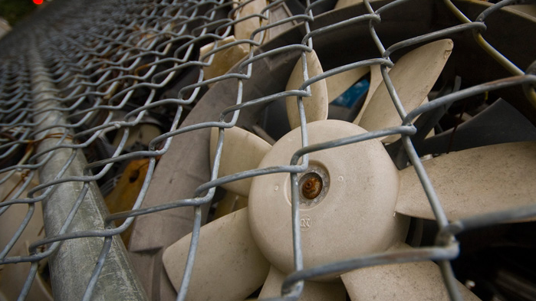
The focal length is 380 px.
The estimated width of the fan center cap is 113 millimetres.
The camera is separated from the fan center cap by 270 millimetres.
